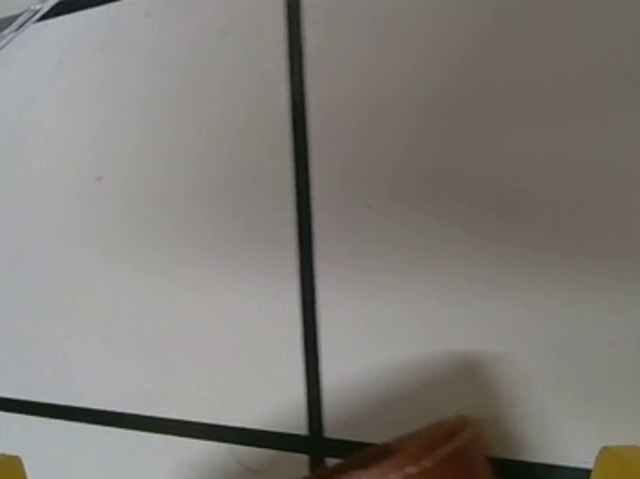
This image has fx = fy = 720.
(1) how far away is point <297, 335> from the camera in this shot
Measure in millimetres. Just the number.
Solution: 145
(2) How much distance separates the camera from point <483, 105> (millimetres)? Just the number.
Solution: 125
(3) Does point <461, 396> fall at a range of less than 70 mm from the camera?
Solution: no
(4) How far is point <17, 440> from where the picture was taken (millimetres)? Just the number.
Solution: 186
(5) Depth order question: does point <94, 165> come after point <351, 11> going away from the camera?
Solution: yes
